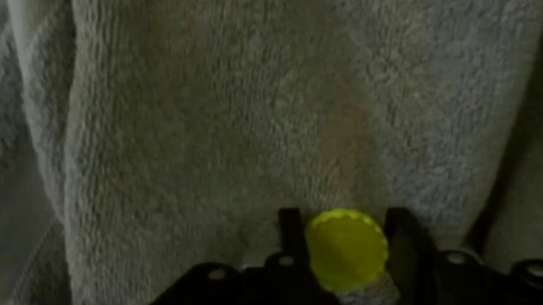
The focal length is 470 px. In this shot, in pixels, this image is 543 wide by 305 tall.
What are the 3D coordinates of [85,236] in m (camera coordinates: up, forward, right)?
(-0.027, 0.150, -0.060)

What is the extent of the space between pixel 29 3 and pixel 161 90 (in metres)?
0.049

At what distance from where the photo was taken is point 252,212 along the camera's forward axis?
0.158 m

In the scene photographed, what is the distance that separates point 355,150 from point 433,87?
32 mm

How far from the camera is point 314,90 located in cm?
16.1

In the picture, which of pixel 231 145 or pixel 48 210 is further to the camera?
pixel 48 210

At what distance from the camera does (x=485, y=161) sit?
15.6cm

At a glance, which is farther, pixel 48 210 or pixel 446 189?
pixel 48 210

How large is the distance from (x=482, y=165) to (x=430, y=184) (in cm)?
1.7

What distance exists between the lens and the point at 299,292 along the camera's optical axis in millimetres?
104

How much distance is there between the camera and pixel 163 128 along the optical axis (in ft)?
0.492

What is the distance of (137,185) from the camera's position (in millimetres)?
149

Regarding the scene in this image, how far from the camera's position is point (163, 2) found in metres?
0.154

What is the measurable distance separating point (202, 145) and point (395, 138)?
0.065 metres

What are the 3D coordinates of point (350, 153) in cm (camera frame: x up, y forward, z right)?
(0.0, 16.3, 2.7)

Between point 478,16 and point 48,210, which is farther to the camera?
point 48,210

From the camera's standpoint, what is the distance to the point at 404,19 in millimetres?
157

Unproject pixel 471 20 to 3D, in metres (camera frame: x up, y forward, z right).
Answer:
(0.041, 0.150, 0.061)

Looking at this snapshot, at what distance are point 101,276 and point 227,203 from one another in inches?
1.87

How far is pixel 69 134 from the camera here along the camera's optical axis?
14.8cm

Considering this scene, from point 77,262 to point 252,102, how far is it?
0.077 m
